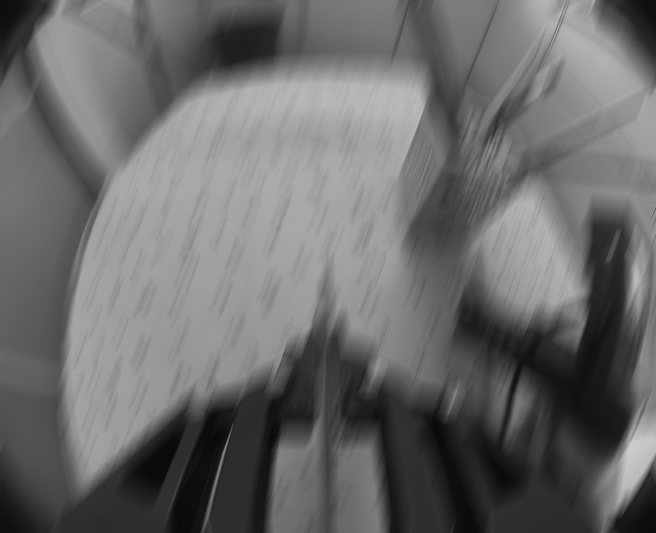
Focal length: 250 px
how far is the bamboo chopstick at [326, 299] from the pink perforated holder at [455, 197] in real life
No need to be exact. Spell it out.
eleven centimetres
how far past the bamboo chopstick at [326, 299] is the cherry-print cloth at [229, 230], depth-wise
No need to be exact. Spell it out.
seven centimetres
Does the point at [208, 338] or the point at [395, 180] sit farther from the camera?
the point at [395, 180]
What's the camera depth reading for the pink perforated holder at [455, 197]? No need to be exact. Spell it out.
sixteen centimetres
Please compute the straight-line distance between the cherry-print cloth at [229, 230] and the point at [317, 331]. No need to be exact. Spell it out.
fourteen centimetres
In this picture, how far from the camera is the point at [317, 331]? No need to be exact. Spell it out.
eleven centimetres
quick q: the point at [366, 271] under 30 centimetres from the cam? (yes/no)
yes
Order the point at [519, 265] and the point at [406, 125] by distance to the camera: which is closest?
the point at [519, 265]
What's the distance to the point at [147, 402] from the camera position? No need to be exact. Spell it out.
fourteen centimetres
